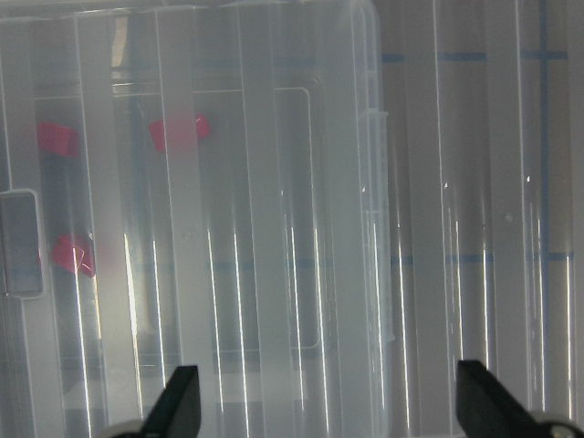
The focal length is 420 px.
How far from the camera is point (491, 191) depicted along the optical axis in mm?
506

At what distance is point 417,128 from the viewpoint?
1.643 feet

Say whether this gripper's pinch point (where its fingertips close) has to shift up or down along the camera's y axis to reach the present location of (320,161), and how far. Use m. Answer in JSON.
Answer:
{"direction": "up", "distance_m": 0.125}

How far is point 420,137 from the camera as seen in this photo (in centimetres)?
50.2

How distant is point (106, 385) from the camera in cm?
50.6

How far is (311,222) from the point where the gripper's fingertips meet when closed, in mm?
342

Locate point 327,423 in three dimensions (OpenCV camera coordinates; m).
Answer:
(0.040, 0.247, 0.512)

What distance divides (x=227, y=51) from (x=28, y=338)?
412mm

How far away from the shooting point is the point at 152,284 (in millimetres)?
498

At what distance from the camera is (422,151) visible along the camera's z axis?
0.50 metres

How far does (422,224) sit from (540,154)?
0.17 metres

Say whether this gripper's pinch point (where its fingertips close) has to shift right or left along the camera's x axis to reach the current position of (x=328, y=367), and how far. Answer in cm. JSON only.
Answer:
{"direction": "right", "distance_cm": 3.0}

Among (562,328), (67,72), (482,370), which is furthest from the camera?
(562,328)

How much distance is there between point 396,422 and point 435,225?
0.24 metres

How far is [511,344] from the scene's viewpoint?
1.695 ft

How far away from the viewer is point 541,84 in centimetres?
50.1

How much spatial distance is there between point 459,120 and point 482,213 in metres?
0.11

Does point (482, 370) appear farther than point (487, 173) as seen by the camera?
No

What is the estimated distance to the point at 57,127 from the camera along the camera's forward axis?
487 mm

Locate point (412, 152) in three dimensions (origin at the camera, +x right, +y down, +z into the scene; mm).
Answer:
(141, -78, 502)

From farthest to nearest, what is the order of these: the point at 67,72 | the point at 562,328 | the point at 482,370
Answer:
the point at 562,328 → the point at 67,72 → the point at 482,370

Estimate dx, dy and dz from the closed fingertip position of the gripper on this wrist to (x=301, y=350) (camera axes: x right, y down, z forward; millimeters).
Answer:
(-3, 100, 346)

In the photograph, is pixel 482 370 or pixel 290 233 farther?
pixel 290 233

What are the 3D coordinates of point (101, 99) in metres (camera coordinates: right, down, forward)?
(-0.220, -0.138, 0.486)

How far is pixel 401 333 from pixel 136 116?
1.326 feet

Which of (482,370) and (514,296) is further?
(514,296)

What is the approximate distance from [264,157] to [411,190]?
0.18 m
